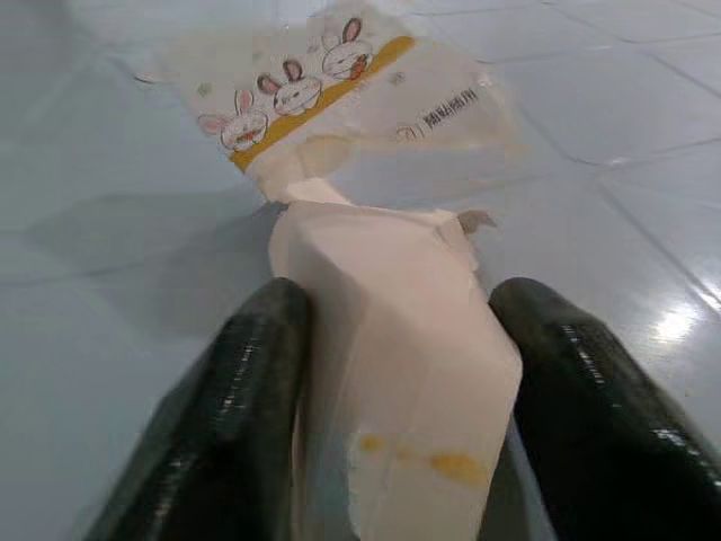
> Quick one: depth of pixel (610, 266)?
13.0 cm.
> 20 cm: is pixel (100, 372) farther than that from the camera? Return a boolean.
False
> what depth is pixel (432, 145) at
13.1 cm.
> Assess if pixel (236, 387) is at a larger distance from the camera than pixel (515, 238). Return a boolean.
False
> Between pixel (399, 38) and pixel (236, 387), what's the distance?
12.6 cm.
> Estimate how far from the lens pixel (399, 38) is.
14.6 cm.
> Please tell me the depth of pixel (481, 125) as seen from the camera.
14.5 cm.
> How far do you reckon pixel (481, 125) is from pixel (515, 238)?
3.8 cm.
